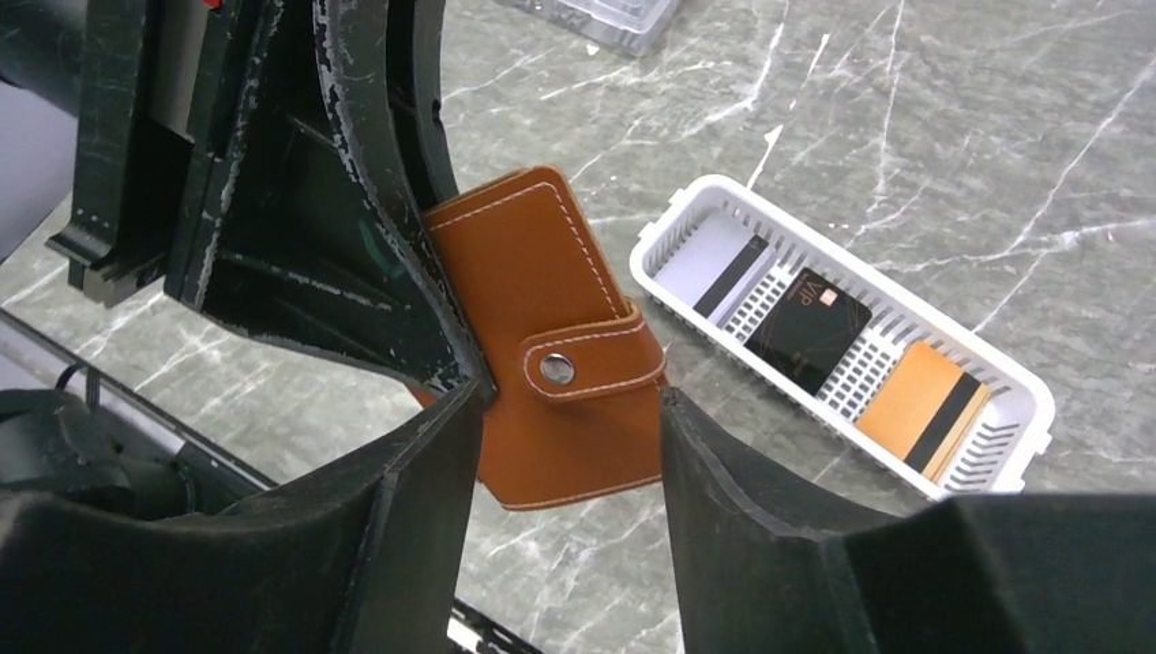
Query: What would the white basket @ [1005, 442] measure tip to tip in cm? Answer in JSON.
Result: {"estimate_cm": 27.4}
